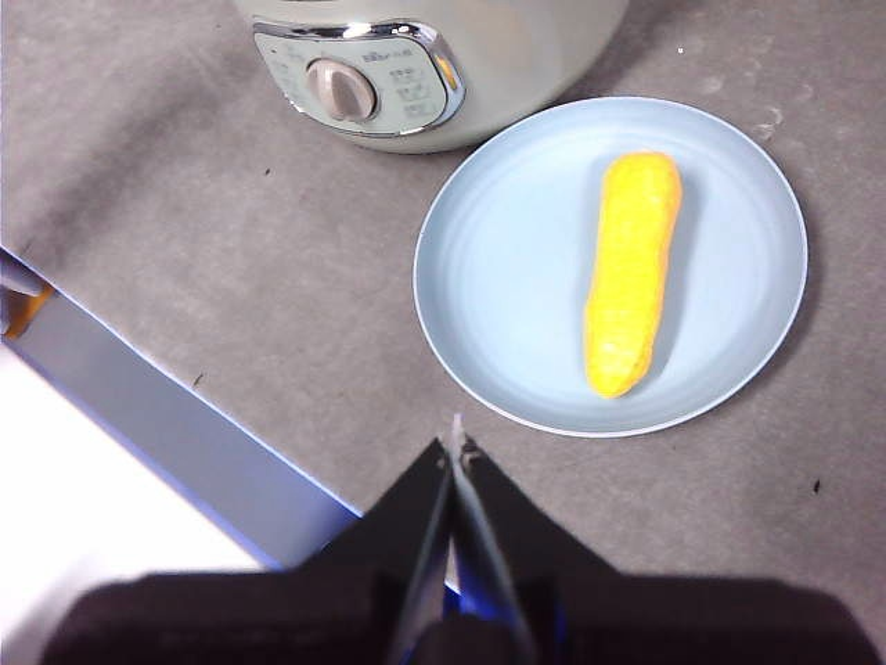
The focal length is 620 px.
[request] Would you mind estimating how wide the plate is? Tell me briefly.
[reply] The breadth of the plate is about 19.8 centimetres.
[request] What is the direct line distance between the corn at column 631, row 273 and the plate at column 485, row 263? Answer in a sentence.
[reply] The estimated distance from the plate to the corn is 9.0 centimetres.
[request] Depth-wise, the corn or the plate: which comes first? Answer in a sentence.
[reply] Weighing the corn against the plate for camera distance, the nearer is the corn.
